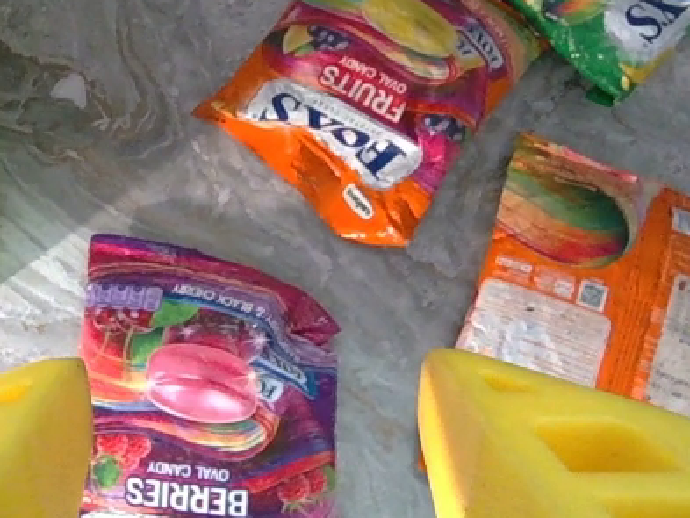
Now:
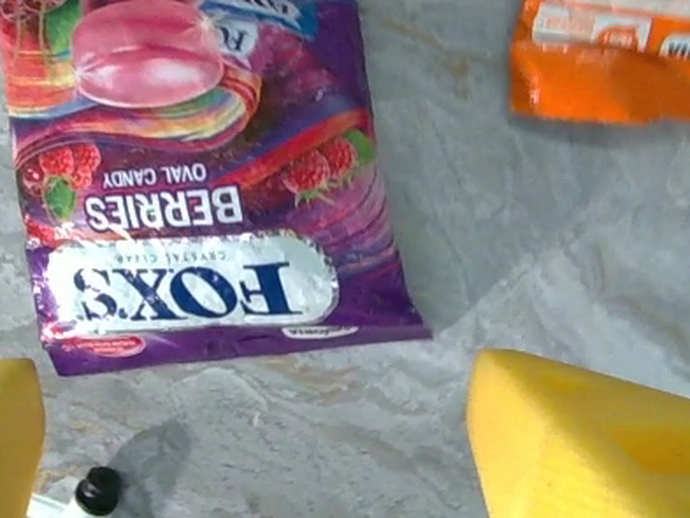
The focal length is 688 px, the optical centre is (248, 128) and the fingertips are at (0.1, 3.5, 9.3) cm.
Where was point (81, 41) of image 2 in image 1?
[157, 362]
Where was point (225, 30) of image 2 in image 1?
[263, 383]
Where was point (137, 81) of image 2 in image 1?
[195, 401]
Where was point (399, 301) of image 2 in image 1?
out of view
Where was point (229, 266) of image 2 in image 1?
out of view
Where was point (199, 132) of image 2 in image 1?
[230, 447]
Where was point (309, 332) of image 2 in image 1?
out of view
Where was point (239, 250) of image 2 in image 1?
out of view
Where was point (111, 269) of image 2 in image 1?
out of view
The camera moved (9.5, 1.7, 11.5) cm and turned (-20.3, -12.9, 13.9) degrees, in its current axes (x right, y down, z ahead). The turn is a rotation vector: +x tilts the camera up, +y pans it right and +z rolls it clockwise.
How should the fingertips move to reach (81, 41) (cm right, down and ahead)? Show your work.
Same point in image 1: (157, 362)
Lens distortion: small
Without the rotation = (157, 362) rotated by (20.3, 12.9, -13.9) degrees = (340, 107)
Disparity in x = 340 − 81 = 259 px
Pixels from centre = 340 − 248 = 92 px
Depth = (focal length × move right − pixels from centre × move ahead) ÷ disparity = (688 × 9.5 − 92 × 11.5) ÷ 259 = (6536 − 1058) ÷ 259 = 5478 ÷ 259 = 21.2 cm
Right of the camera = (x − centre x) × depth ÷ focal length = (81 − 248) × 21.2 ÷ 688 = -5.1 cm
Down from the camera = (y − centre y) × depth ÷ focal length = (41 − 128) × 21.2 ÷ 688 = -2.7 cm
From the fingertips = (right, down, depth) − fingertips = (-5.1, -2.7, 21.2) − (0.1, 3.5, 9.3) = (-5.2, -6.2, 11.9) cm
Between the fingers? no
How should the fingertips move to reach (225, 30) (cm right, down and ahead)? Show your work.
Same point in image 1: (263, 383)
Lens distortion: small
Without the rotation = (263, 383) rotated by (20.3, 12.9, -13.9) degrees = (447, 105)
Disparity in x = 447 − 225 = 222 px
Pixels from centre = 447 − 248 = 199 px
Depth = (focal length × move right − pixels from centre × move ahead) ÷ disparity = (688 × 9.5 − 199 × 11.5) ÷ 222 = (6536 − 2288.5) ÷ 222 = 4247.5 ÷ 222 = 19.1 cm
Right of the camera = (x − centre x) × depth ÷ focal length = (225 − 248) × 19.1 ÷ 688 = -0.6 cm
Down from the camera = (y − centre y) × depth ÷ focal length = (30 − 128) × 19.1 ÷ 688 = -2.7 cm
From the fingertips = (right, down, depth) − fingertips = (-0.6, -2.7, 19.1) − (0.1, 3.5, 9.3) = (-0.7, -6.2, 9.8) cm
Between the fingers? no
